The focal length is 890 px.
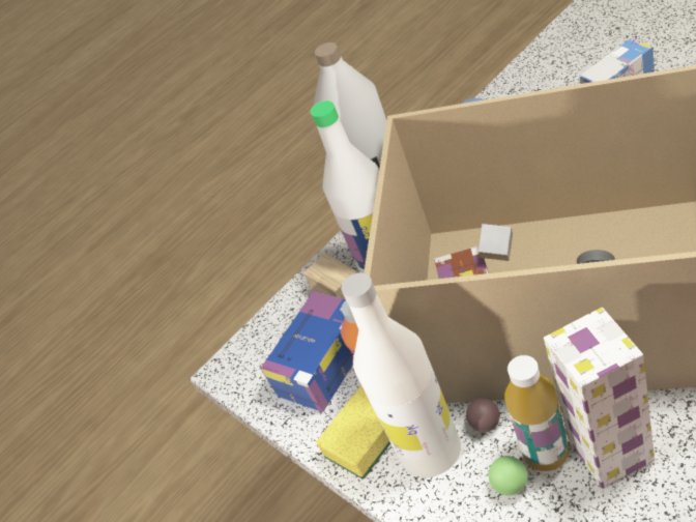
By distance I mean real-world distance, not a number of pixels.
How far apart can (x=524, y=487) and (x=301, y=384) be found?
299 millimetres

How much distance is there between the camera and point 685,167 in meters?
1.141

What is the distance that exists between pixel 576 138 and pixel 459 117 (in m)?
0.152

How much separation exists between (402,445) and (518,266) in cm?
33.7

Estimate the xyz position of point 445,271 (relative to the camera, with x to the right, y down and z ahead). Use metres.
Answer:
(0.125, 0.014, 1.127)

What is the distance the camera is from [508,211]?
4.065 ft

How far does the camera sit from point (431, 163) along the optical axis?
119.0cm

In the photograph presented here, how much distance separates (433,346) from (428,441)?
107 millimetres

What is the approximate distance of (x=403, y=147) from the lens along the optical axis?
1176 millimetres

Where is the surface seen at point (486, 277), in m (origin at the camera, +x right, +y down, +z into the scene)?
(0.143, 0.017, 0.912)

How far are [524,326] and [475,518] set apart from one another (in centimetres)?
21.8

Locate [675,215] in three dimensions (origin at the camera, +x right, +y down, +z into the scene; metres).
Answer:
(0.436, -0.060, 1.175)

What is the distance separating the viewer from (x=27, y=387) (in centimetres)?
256.8

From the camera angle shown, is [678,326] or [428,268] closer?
[678,326]

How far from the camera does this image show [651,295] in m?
0.897

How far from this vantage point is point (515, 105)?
1102 mm

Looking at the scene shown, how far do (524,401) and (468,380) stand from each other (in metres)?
0.147

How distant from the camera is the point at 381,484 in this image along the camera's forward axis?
1039mm

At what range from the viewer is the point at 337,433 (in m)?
1.063
